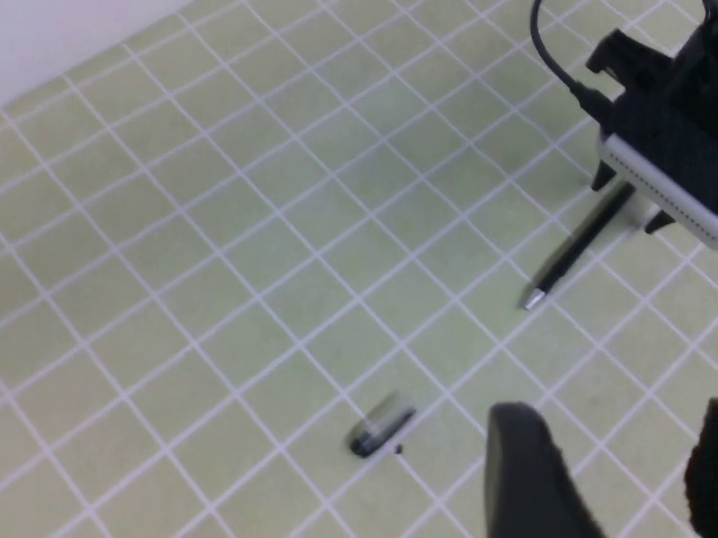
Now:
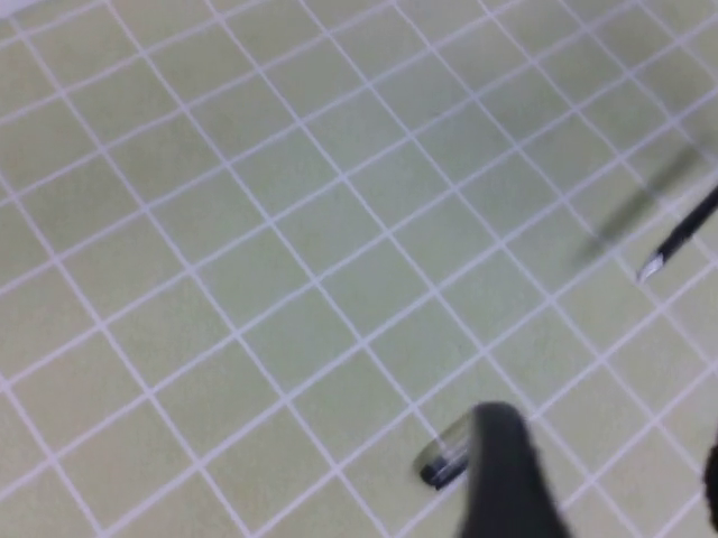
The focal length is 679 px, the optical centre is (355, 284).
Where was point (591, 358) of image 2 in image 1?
[492, 344]
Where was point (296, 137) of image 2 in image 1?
[237, 183]
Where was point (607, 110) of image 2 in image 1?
[497, 142]
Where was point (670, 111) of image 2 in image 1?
[551, 139]
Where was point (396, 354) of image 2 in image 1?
[327, 351]
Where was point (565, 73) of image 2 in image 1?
[461, 115]
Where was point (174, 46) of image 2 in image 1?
[135, 119]
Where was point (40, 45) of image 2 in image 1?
[26, 127]
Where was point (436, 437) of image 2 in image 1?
[364, 417]
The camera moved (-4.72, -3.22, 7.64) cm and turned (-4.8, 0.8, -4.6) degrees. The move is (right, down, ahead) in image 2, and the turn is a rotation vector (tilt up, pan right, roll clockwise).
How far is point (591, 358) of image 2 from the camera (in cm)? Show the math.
Same point in image 1: (492, 344)
Lens distortion: small
Corrected for the turn = (492, 344) rotated by (4.8, -0.8, 4.6) degrees = (479, 297)
Shift in x = 479 - 591 = -112 px
Pixels from centre = 479 - 355 = 124 px
Depth = (focal length * move right - pixels from centre * move ahead) / shift = (679 * (-4.72) - 124 * 7.64) / (-112) = (-3204.88 - 947.36) / (-112) = -4152.24 / (-112) = 37.1 cm
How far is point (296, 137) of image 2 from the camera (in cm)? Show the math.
Same point in image 1: (237, 183)
Lens distortion: small
Corrected for the turn = (237, 183) rotated by (4.8, -0.8, 4.6) degrees = (236, 114)
Shift in x = 236 - 296 = -60 px
Pixels from centre = 236 - 355 = -119 px
Depth = (focal length * move right - pixels from centre * move ahead) / shift = (679 * (-4.72) - (-119) * 7.64) / (-60) = (-3204.88 - (-909.16)) / (-60) = -2295.72 / (-60) = 38.3 cm
